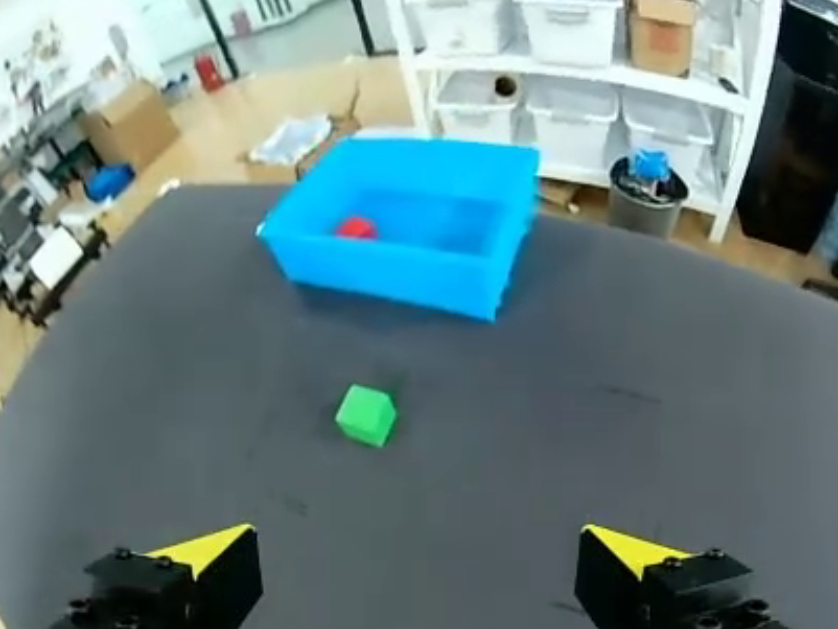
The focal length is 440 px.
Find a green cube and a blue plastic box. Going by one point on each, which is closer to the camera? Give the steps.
Green cube: pixel (366, 414), depth ≈ 30.0 cm
Blue plastic box: pixel (450, 205), depth ≈ 44.0 cm
Compare the depths: 30.0 < 44.0
Answer: green cube
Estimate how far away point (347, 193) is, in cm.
46.8
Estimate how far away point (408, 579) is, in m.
0.265
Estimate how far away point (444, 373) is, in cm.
34.1
